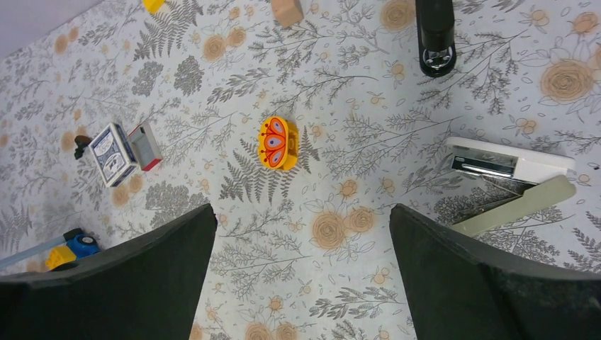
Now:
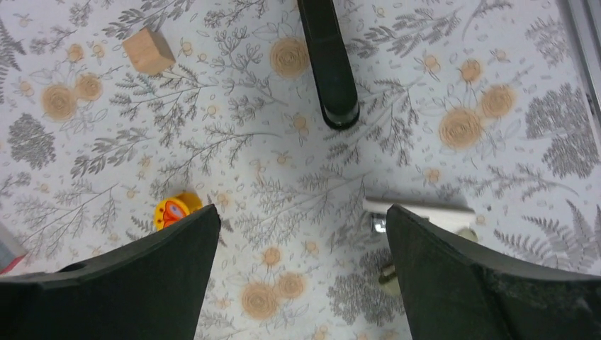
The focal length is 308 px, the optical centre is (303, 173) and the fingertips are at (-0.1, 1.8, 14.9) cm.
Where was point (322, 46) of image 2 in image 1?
out of view
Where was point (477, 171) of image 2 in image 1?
[583, 126]
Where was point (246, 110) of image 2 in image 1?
[352, 57]
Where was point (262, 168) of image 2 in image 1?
[356, 106]
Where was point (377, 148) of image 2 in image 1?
[469, 95]
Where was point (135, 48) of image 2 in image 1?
[277, 1]
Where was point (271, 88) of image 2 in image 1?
[377, 39]
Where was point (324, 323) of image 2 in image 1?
[387, 265]
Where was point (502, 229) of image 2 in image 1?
out of view
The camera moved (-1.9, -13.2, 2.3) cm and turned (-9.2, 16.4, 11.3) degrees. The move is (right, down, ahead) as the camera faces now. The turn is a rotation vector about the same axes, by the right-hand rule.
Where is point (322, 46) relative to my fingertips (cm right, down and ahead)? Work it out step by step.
In image 1: out of view, so can't triangulate
Depth ≈ 24.3 cm
Right of the camera = (x - centre x) * depth / focal length = (322 - 303) * 24.3 / 308 = 1.5 cm
Down from the camera = (y - centre y) * depth / focal length = (46 - 173) * 24.3 / 308 = -10.0 cm
From the fingertips = (right, down, depth) - fingertips = (1.5, -10.0, 24.3) - (-0.1, 1.8, 14.9) = (1.6, -11.8, 9.4) cm
Between the fingers? no
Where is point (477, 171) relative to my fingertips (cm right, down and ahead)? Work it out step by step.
In image 1: (583, 126)
Lens distortion: small
With the camera's turn undone = (583, 126) rotated by (9.2, -16.4, -11.3) degrees = (445, 47)
Shift in y = 47 - 171 = -124 px
Pixels from centre = 47 - 173 = -126 px
Depth = (focal length * move down - pixels from centre * move ahead) / shift = (308 * (-13.2) - (-126) * 2.3) / (-124) = (-4065.6 - (-289.8)) / (-124) = -3775.8 / (-124) = 30.5 cm
Right of the camera ≈ 17.4 cm
Down from the camera ≈ -0.2 cm
From the fingertips = (right, down, depth) - fingertips = (17.4, -0.2, 30.5) - (-0.1, 1.8, 14.9) = (17.5, -2.0, 15.6) cm
Between the fingers? no
